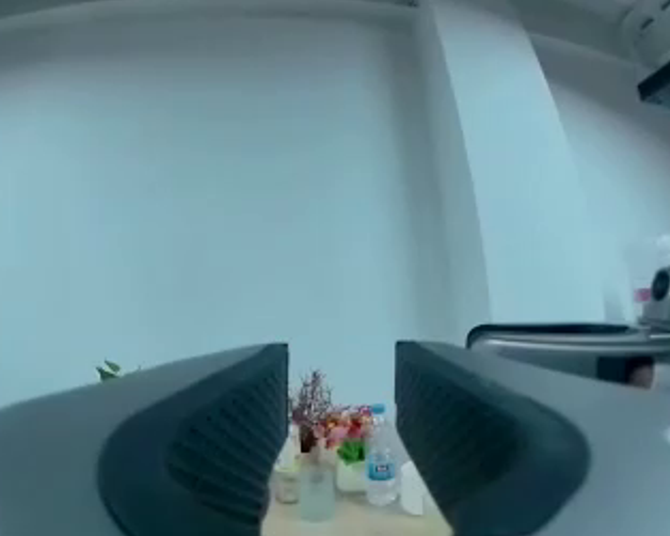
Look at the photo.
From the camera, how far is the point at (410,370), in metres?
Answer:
0.102 metres
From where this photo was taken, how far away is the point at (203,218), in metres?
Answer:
1.154 metres
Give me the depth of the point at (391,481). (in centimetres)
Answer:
65.4 centimetres
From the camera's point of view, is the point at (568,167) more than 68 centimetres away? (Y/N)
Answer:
Y
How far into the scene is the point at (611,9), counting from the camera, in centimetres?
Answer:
137.0 centimetres
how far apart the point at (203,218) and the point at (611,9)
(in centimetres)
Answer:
297.2 centimetres
